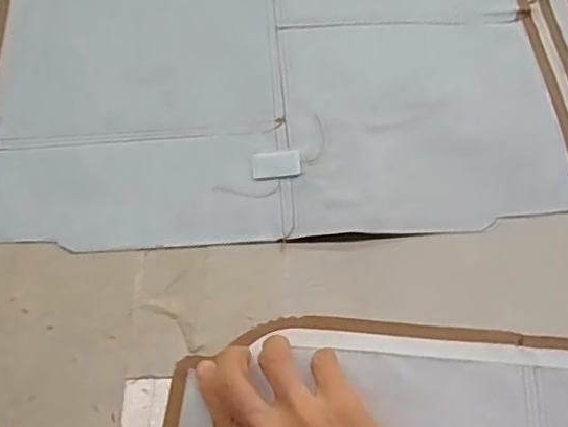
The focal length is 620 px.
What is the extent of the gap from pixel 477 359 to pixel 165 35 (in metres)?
0.341

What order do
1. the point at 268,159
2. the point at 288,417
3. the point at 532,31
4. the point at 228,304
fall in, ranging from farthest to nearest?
the point at 532,31
the point at 268,159
the point at 228,304
the point at 288,417

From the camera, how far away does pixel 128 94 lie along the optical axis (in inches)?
19.08

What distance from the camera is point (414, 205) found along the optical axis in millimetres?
427

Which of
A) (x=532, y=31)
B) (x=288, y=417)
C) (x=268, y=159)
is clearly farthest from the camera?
(x=532, y=31)

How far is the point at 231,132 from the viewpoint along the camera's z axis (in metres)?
0.455

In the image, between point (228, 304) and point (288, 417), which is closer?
point (288, 417)

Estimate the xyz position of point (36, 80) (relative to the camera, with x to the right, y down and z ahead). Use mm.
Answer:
(-185, -97, 487)

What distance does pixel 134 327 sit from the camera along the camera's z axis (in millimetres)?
379

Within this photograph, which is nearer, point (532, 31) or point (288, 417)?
point (288, 417)

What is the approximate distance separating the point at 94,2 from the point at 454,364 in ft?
1.304

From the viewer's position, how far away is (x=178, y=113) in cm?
47.1

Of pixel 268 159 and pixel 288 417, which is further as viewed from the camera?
pixel 268 159

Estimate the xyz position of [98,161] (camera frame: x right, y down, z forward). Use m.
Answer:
(-0.128, -0.034, 0.444)

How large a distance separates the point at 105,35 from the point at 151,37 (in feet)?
0.118

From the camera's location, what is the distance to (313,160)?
1.446ft

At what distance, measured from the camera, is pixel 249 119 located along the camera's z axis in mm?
461

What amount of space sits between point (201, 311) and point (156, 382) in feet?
0.171

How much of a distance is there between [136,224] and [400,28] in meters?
0.257

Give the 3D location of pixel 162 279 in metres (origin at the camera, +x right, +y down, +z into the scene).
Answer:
(-0.078, 0.044, 0.400)

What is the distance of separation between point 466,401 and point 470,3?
33.2 centimetres

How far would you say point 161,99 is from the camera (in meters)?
0.481

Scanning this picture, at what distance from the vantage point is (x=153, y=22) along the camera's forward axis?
0.521m
